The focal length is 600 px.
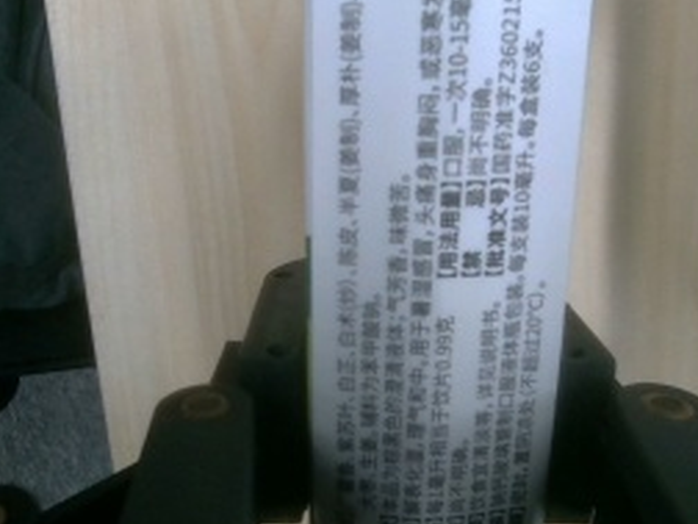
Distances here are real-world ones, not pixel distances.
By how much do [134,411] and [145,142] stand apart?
89mm

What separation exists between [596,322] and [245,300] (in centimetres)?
11.9

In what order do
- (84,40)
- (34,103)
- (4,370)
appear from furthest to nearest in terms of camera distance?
(4,370)
(34,103)
(84,40)

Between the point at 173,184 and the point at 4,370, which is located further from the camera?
the point at 4,370

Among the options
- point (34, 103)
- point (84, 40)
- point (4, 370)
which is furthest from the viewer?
point (4, 370)

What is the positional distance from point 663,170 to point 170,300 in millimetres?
166

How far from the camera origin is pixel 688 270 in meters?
0.204

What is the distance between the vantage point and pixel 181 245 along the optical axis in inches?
7.55

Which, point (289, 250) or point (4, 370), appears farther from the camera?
point (4, 370)

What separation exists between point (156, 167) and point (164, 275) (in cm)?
3.4

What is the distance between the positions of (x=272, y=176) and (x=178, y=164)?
2.9cm

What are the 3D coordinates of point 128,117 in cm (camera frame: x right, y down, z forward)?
(-6.7, -4.4, 18.3)

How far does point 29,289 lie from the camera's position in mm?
290

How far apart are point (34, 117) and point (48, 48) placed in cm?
3.5

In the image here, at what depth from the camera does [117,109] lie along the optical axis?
183 millimetres

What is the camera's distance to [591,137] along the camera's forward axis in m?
0.193

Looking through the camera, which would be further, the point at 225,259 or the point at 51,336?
the point at 51,336

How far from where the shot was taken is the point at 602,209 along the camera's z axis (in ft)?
0.651

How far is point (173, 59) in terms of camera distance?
181 millimetres

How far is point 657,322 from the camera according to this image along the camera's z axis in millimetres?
208

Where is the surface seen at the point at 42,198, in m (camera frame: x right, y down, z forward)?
(-0.139, -0.029, 0.271)

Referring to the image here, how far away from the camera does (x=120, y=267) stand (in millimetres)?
191

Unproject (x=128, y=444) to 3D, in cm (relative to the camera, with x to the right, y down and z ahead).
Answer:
(-7.5, 6.2, 20.3)
